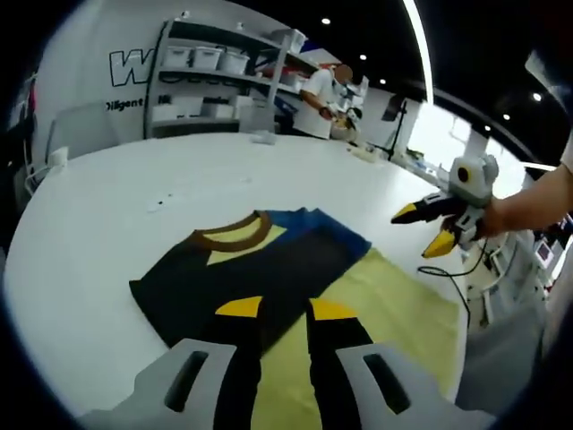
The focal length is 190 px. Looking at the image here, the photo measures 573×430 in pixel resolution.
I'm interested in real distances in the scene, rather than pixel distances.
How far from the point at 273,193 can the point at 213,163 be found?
0.233m

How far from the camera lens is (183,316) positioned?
15.2cm

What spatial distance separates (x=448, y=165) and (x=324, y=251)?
221.45 inches

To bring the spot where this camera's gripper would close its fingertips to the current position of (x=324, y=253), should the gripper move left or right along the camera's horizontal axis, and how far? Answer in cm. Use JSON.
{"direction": "right", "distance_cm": 5.7}

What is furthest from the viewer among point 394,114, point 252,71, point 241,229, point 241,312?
point 252,71

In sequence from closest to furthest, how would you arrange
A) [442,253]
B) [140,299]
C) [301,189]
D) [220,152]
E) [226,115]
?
[140,299]
[442,253]
[301,189]
[220,152]
[226,115]

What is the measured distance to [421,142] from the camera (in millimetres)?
4128

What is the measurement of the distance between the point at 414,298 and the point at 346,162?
825mm

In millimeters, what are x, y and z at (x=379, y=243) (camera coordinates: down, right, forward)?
(59, 185, 363)

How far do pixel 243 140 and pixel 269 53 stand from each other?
2304 millimetres

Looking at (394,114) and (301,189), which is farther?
(394,114)

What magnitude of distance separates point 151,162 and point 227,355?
1.948ft

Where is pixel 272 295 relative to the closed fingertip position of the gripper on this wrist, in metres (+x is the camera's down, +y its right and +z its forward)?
(0.044, -0.018, 0.084)

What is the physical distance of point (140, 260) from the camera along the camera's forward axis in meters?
0.190

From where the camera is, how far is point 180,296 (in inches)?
6.69

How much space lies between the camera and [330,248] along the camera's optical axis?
0.307 m

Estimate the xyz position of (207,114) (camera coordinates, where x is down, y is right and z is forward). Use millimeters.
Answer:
(-1215, -1005, 1918)

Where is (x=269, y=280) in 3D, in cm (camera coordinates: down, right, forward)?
(8.2, -2.6, 22.6)

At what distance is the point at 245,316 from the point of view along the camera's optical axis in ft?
0.280

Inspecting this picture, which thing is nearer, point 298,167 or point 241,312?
point 241,312

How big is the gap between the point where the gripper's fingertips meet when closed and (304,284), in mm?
118

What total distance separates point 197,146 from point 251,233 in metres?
0.548

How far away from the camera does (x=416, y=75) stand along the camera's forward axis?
2894 mm

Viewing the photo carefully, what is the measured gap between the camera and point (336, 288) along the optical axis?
0.242m

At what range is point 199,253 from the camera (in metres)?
0.232

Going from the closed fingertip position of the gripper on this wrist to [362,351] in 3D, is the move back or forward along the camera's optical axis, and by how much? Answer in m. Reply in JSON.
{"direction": "back", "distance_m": 0.071}

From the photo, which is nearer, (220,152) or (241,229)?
(241,229)
